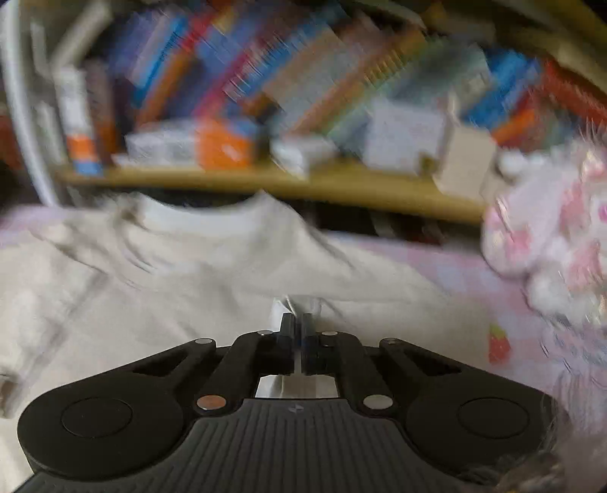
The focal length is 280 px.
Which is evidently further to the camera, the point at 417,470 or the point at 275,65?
the point at 275,65

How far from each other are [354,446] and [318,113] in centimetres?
29.8

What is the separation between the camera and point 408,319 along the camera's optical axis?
203 millimetres

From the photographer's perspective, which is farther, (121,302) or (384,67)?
(384,67)

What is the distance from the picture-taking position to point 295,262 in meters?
0.228

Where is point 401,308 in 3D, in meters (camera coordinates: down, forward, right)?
(0.043, 0.211, 0.083)

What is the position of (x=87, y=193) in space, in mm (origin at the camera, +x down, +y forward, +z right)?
(-89, 326, -306)

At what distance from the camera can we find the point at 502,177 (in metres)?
0.228

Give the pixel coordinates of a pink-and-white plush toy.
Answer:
(549, 242)

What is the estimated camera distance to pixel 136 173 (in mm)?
286

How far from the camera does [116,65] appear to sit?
0.249 meters

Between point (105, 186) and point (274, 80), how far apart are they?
0.256 metres

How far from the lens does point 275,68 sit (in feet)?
0.807

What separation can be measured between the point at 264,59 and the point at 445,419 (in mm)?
311

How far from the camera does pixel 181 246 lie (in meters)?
0.239

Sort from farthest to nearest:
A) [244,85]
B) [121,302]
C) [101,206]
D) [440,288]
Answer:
[101,206], [244,85], [440,288], [121,302]

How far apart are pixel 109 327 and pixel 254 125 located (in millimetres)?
245

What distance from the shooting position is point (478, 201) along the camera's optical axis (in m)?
0.253
